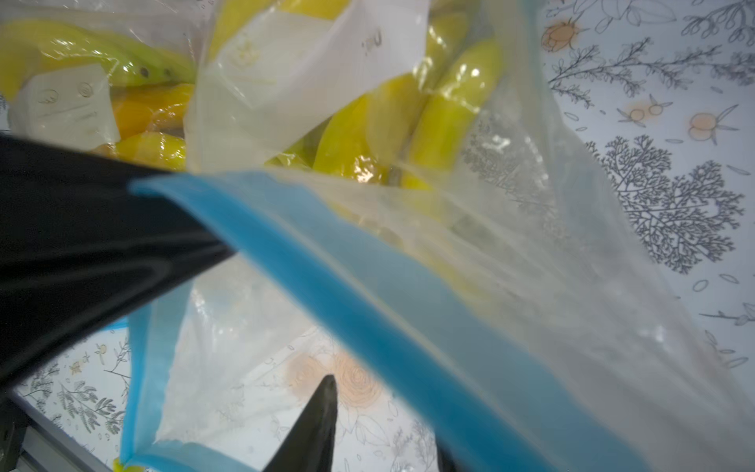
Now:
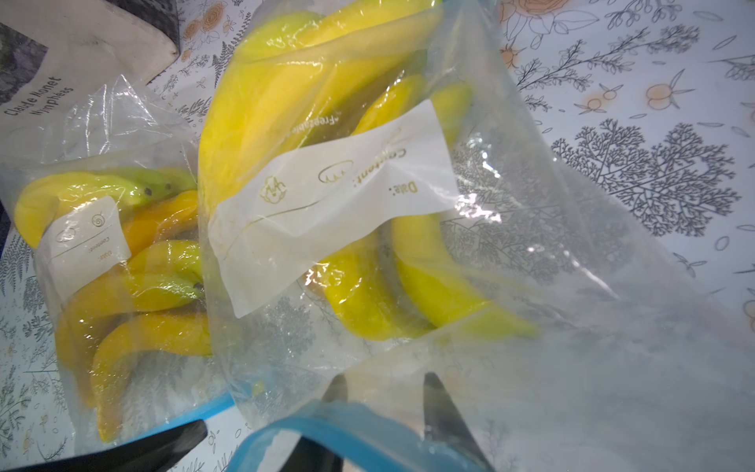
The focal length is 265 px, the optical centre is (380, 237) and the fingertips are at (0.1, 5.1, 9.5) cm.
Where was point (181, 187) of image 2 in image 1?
[181, 77]
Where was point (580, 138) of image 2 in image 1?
[610, 147]
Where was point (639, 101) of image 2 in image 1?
[681, 125]
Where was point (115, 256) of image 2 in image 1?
[102, 135]
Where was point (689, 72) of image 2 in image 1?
[741, 110]
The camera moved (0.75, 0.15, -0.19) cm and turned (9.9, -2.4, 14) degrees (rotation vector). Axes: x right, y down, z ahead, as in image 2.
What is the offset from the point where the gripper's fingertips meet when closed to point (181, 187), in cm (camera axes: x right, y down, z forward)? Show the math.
In image 1: (181, 77)
Lens distortion: small
With the camera's turn undone = (181, 77) rotated by (-9.9, 2.4, -14) degrees = (186, 182)
Parallax in x = 186 − 181 = 5 px, too small to triangulate
Depth ≈ 24.5 cm
Right of the camera ≈ -18.6 cm
Down from the camera ≈ -4.4 cm
Offset = (right, down, depth) − fingertips = (-18.6, -4.4, 24.5) − (0.1, 5.1, 9.5) = (-18.7, -9.5, 15.0) cm
Would closing now pinch that exact spot? no
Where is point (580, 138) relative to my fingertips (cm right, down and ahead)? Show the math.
In image 1: (610, 147)
Lens distortion: small, but non-square pixels can throw off triangulation
Depth ≈ 16.3 cm
Right of the camera ≈ 12.3 cm
Down from the camera ≈ -5.7 cm
Offset = (right, down, depth) − fingertips = (12.3, -5.7, 16.3) − (0.1, 5.1, 9.5) = (12.2, -10.8, 6.8) cm
Would closing now pinch that exact spot? no
